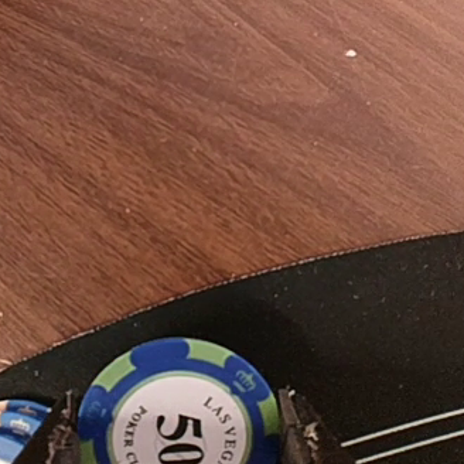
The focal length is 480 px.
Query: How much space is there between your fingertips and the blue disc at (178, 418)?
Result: 1.2 cm.
